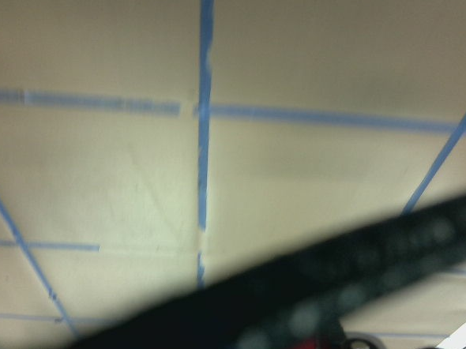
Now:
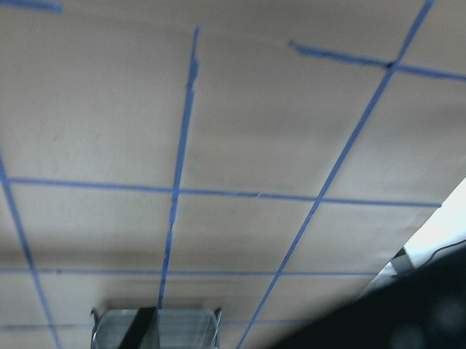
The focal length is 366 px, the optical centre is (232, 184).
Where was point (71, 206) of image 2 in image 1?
hidden
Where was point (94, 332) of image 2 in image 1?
out of view
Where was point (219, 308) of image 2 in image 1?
out of view
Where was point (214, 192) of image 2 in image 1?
hidden
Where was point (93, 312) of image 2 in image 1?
out of view
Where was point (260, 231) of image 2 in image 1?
hidden
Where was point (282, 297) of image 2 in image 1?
out of view
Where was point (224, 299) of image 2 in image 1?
out of view
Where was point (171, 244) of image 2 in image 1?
out of view
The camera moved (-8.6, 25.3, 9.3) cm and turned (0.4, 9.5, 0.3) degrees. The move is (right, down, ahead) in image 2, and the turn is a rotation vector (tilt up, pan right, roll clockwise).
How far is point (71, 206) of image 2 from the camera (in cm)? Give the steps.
Same point in image 1: hidden, so can't triangulate
Estimated depth ≈ 56.5 cm
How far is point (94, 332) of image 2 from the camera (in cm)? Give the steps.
Same point in image 1: out of view, so can't triangulate
Estimated depth ≈ 81.0 cm
